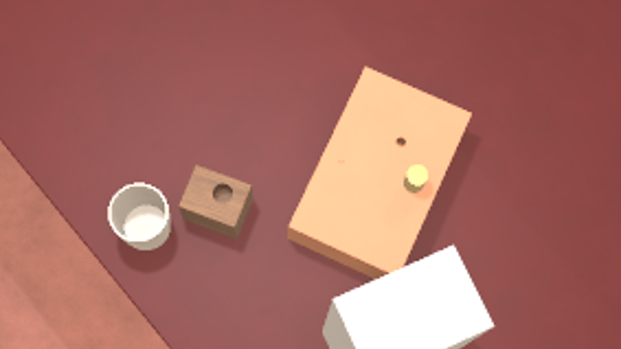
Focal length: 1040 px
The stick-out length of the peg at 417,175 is 29 mm.
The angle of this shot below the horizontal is 74°.
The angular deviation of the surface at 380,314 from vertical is 90°.
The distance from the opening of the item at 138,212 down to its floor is 63 mm.
